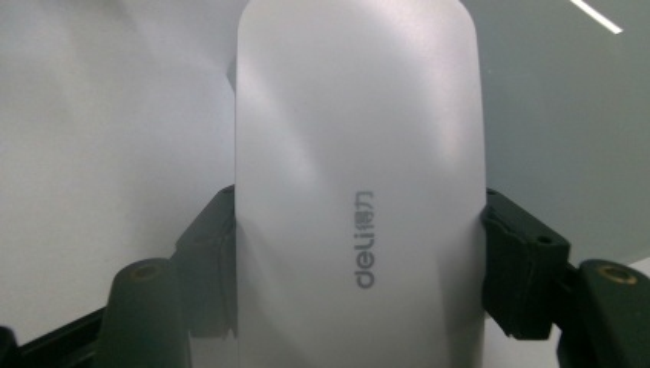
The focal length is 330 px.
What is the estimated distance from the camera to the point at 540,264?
68mm

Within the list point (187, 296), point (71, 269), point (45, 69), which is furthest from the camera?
point (45, 69)

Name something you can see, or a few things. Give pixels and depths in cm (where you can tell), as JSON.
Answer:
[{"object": "block", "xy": [361, 167], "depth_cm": 8.2}, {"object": "board", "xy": [552, 98]}]

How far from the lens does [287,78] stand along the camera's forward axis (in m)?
0.08

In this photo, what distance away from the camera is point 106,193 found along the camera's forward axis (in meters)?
0.17

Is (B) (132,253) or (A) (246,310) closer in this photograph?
(A) (246,310)

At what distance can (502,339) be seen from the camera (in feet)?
0.65

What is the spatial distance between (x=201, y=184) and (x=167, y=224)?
1.17 inches

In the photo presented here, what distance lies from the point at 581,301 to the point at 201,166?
0.19 m

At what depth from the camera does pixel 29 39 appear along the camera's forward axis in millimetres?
207

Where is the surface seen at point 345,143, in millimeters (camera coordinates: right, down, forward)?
(5, -10, 83)

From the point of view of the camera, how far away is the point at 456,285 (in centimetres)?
8.2

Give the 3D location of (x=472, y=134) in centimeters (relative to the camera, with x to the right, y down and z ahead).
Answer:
(3.8, -1.3, 8.4)

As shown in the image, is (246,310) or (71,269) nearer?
(246,310)

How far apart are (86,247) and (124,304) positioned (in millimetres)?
129

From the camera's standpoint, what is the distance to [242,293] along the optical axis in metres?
0.08

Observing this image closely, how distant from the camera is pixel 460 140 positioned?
0.273 feet

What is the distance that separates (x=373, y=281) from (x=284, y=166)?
35mm
